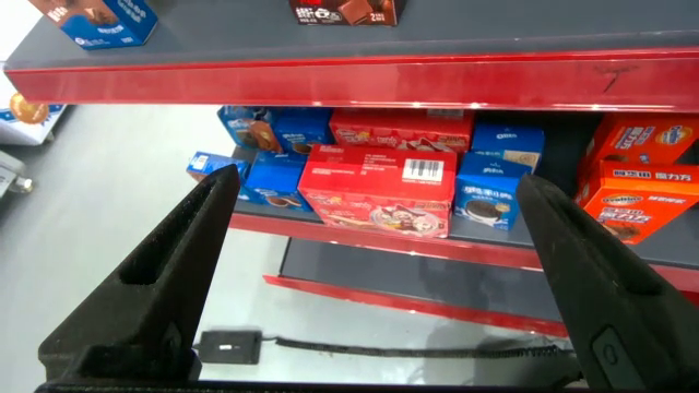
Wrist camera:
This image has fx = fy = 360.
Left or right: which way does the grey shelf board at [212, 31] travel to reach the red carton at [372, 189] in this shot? right
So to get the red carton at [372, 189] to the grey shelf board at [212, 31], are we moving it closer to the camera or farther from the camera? closer
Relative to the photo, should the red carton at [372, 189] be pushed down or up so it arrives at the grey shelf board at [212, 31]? up
